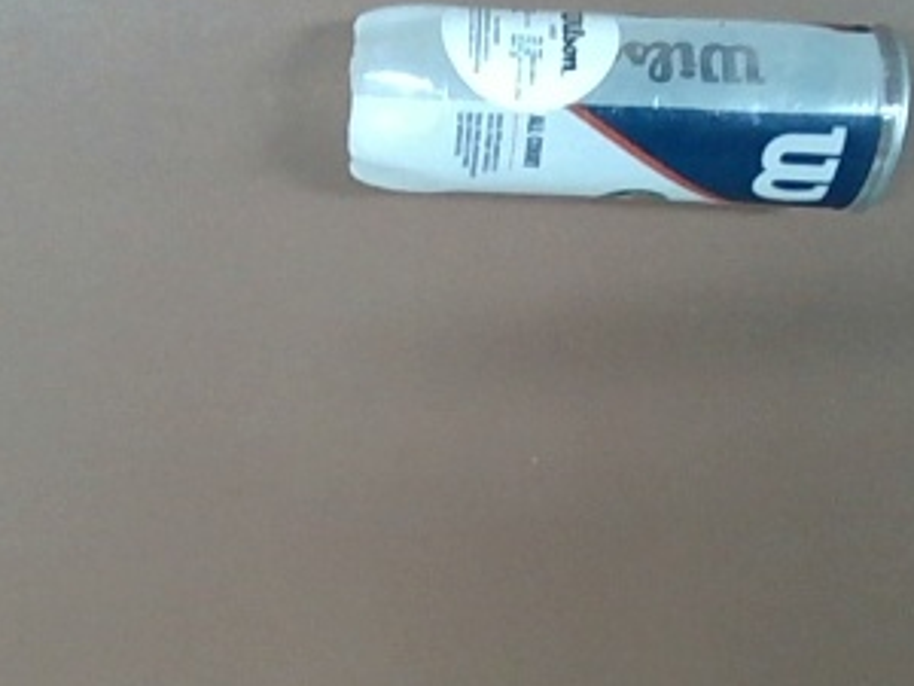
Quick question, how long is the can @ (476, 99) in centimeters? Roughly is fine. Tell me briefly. My estimate is 21 cm.
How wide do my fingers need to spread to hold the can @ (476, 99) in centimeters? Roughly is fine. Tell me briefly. 7 cm, roughly.
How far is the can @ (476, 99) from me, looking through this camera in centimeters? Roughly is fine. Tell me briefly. It's roughly 45 cm from the lens.
